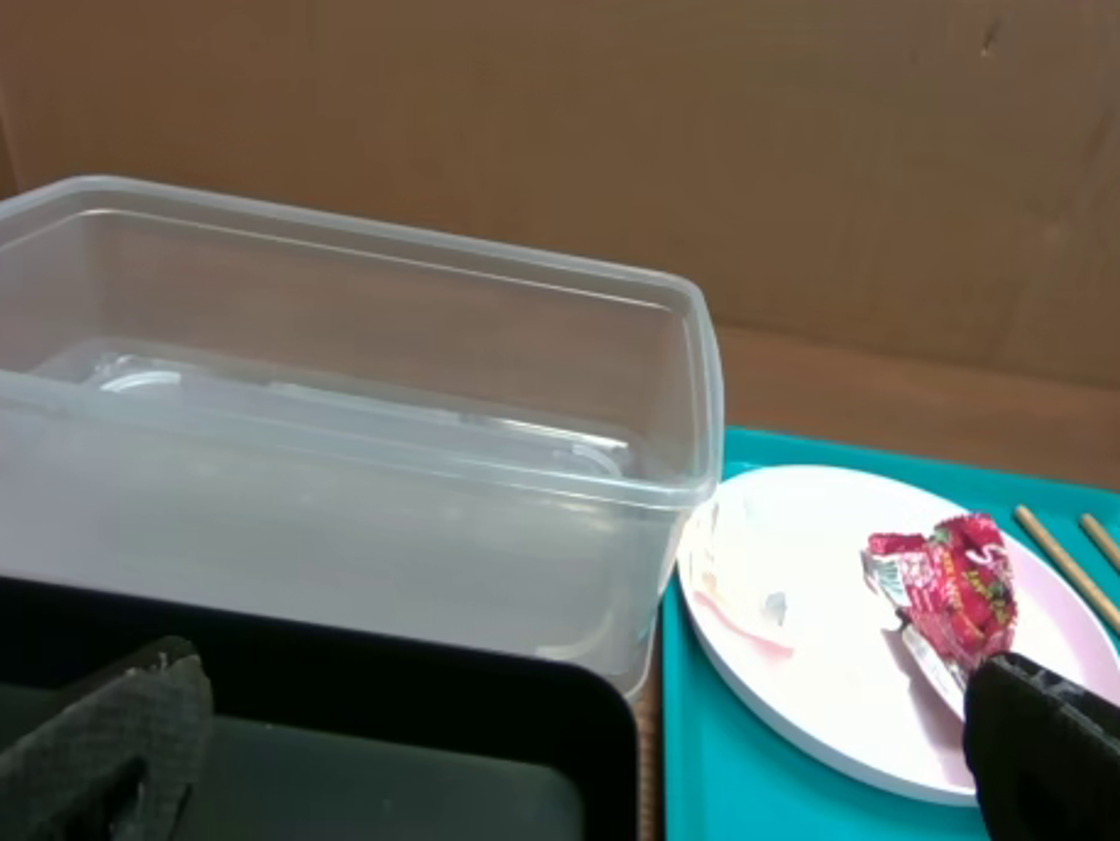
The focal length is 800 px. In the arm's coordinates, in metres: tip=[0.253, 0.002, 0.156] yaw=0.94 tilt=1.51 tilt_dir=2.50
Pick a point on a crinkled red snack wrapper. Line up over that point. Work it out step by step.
Crinkled red snack wrapper: at (940, 573)
Going straight down, the gripper lands: below the image
Offset right in the image: about 0.174 m
Offset up in the image: about 0.195 m
Image right, in the arm's axes = (cos(yaw), sin(yaw)) = (cos(0.94), sin(0.94)) = (0.590, 0.808)
Image up, in the arm's axes = (-sin(yaw), cos(yaw)) = (-0.808, 0.590)
Move = offset right * image right + offset up * image up = 0.174 * (0.590, 0.808) + 0.195 * (-0.808, 0.590) = (-0.055, 0.256) m
New position = tip + move = (0.253, 0.002) + (-0.055, 0.256) = (0.198, 0.258) m
Distance to move = sqrt((-0.055)^2 + 0.256^2) = 0.262 m
Lined up before moving (within 0.02 m)? 0.262 >= 0.02, so no
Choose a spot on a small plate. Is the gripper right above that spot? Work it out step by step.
Small plate: at (815, 666)
Going straight down, the gripper lands: below the image
Offset right in the image: about 0.118 m
Offset up in the image: about 0.159 m
Image right, in the arm's axes = (cos(yaw), sin(yaw)) = (cos(0.94), sin(0.94)) = (0.590, 0.808)
Image up, in the arm's axes = (-sin(yaw), cos(yaw)) = (-0.808, 0.590)
Move = offset right * image right + offset up * image up = 0.118 * (0.590, 0.808) + 0.159 * (-0.808, 0.590) = (-0.059, 0.189) m
New position = tip + move = (0.253, 0.002) + (-0.059, 0.189) = (0.194, 0.191) m
Distance to move = sqrt((-0.059)^2 + 0.189^2) = 0.198 m
Lined up (within 0.02 m)? 0.198 >= 0.02, so no
